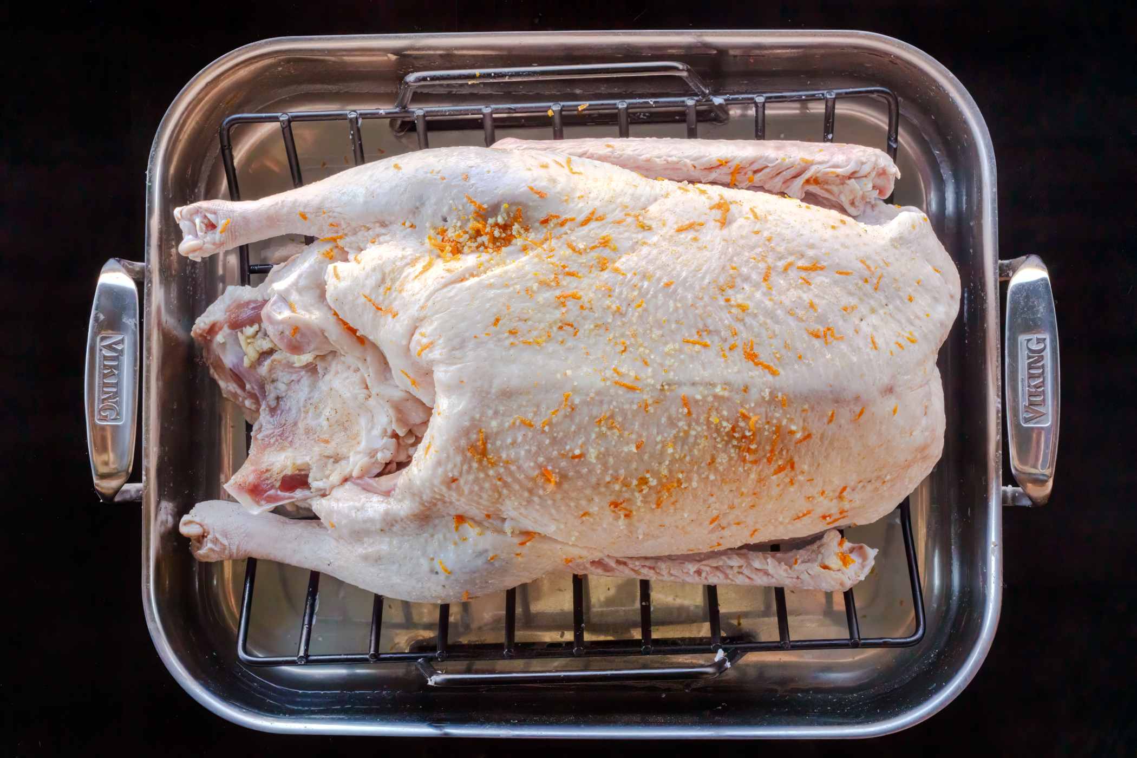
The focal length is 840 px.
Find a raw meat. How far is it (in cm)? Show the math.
Pixel: (575, 374)
Endpoints: (217, 374), (934, 374)
Apparent size = 934 - 217 = 717 px
True size: about 31.0 cm
Depth = focal length * true size / apparent size = 840 * 31.0 / 717 = 36.3 cm
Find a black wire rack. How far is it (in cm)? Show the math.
Pixel: (555, 118)
Endpoints: (538, 67), (589, 681)
Apparent size = sqrt((589 - 538)^2 + (681 - 67)^2) = 616 px
True size: about 31.7 cm
Depth = focal length * true size / apparent size = 840 * 31.7 / 616 = 43.2 cm
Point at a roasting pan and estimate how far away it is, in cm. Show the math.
Pixel: (509, 692)
Endpoints: (93, 372), (1055, 440)
Apparent size = sqrt((1055 - 93)^2 + (440 - 372)^2) = 964 px
True size: about 51.2 cm
Depth = focal length * true size / apparent size = 840 * 51.2 / 964 = 44.6 cm
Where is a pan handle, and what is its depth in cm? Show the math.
Pixel: (1030, 378)
Endpoints: (1028, 256), (1032, 503)
Apparent size = sqrt((1032 - 1028)^2 + (503 - 256)^2) = 247 px
True size: about 12.0 cm
Depth = focal length * true size / apparent size = 840 * 12.0 / 247 = 40.8 cm
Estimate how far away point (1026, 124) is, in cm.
50.4
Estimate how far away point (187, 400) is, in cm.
45.1
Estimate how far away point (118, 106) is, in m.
0.502
